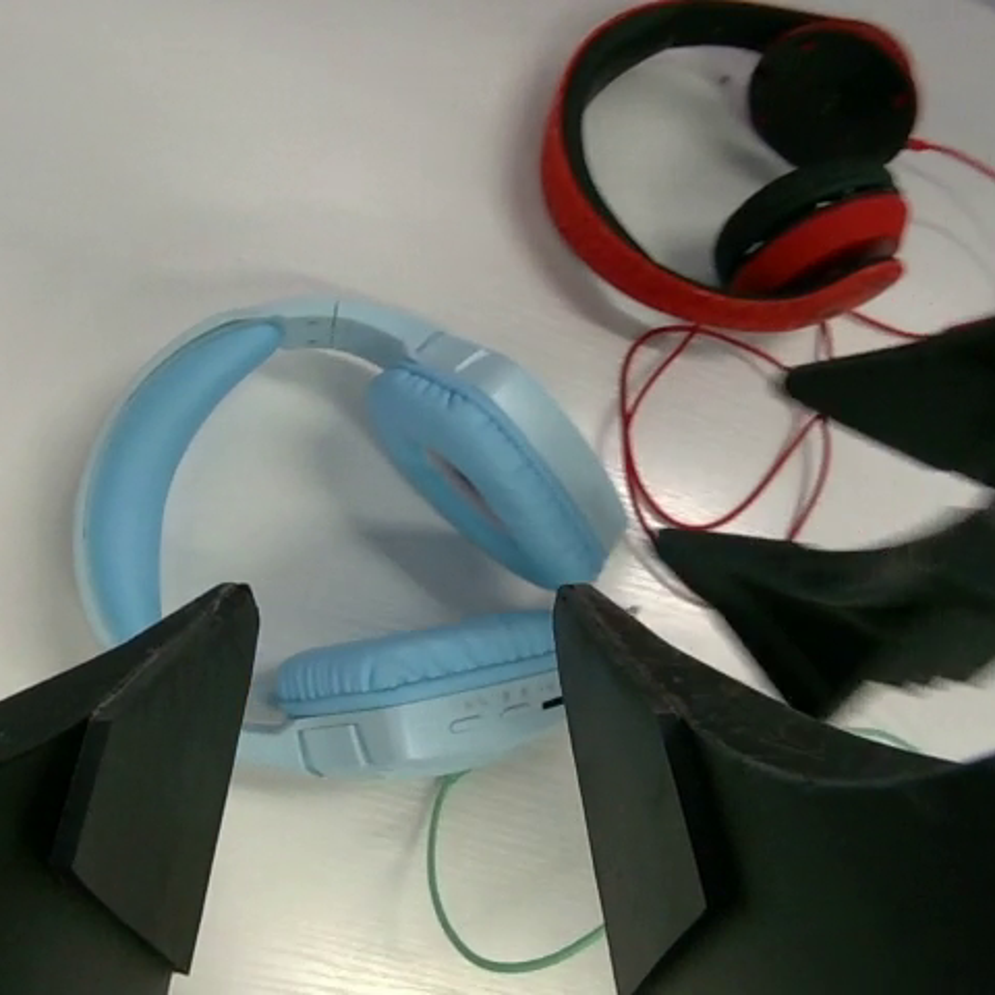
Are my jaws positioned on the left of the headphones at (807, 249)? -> Yep.
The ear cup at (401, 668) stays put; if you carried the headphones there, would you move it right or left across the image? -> Left.
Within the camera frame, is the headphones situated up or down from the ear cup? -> Up.
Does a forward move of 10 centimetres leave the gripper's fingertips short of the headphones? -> Yep.
